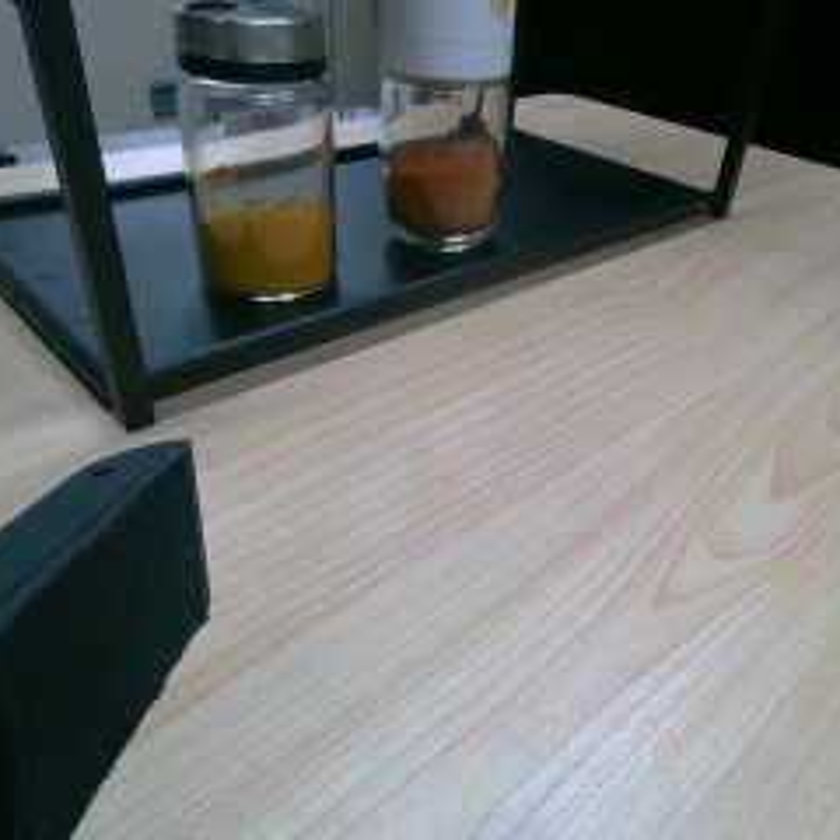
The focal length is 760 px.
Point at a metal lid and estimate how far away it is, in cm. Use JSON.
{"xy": [246, 43], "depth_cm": 30.2}
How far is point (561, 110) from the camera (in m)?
0.81
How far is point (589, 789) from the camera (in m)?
0.19
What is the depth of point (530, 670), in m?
0.22
